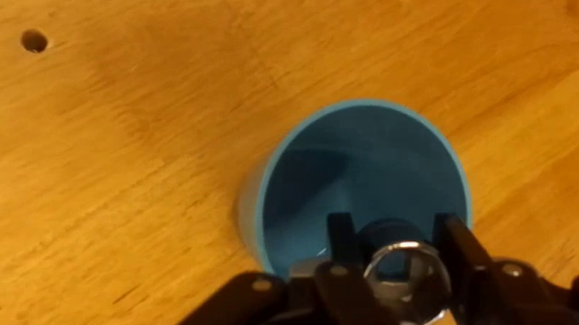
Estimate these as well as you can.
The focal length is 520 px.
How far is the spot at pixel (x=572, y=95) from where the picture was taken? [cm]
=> 28.8 centimetres
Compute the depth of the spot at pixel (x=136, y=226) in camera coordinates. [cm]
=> 22.0 centimetres
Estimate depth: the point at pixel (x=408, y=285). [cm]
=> 15.4 centimetres
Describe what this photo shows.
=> A blue cup is seen from above on a light brown wooden surface. Dark gripper parts with a shiny metal ring reach in from the bottom edge, overlapping the near side of the cup. There is a small dark hole in the wood at the upper left.
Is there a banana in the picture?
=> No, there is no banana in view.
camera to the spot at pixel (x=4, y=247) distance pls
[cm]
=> 20.6 centimetres
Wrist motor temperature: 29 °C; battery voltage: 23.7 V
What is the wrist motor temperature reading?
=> 29 °C
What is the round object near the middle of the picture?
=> A blue cup
